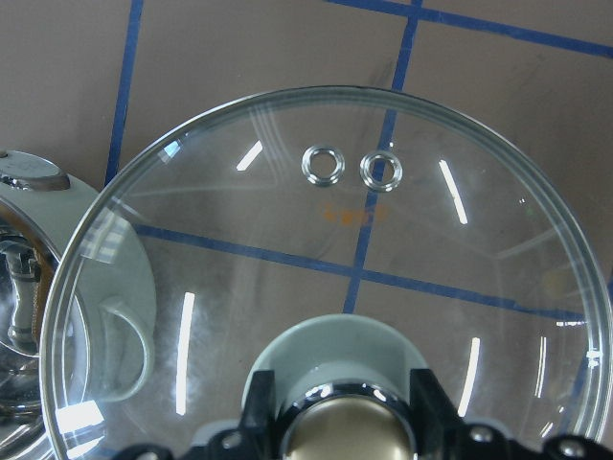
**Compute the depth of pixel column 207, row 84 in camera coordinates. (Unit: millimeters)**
399 millimeters.

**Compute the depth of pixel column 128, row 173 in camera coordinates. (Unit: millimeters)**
172 millimeters.

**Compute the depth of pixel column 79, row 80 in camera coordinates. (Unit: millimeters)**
403 millimeters.

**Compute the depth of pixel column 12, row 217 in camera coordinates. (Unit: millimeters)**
284 millimeters.

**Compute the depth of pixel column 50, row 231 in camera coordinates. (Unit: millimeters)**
292 millimeters.

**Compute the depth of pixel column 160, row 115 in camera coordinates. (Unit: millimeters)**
404 millimeters.

